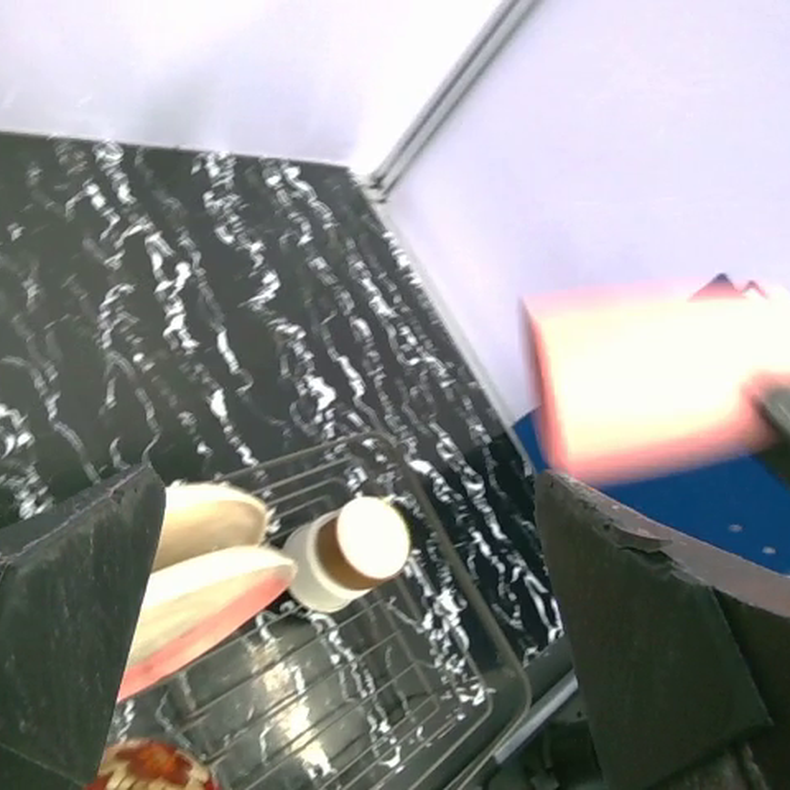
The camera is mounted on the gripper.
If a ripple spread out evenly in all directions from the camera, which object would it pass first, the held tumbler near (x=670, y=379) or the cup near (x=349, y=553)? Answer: The held tumbler.
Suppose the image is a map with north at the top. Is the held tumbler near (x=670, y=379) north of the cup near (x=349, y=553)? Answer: Yes.
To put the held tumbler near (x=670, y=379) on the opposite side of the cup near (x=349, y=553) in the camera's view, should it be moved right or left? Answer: Left.
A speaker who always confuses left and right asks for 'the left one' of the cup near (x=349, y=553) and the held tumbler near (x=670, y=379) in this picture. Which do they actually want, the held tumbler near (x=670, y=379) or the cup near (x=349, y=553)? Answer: The held tumbler.
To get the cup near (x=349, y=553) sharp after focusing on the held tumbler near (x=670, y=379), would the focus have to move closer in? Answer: No.
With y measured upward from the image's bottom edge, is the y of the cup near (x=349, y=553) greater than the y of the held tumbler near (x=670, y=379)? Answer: No.
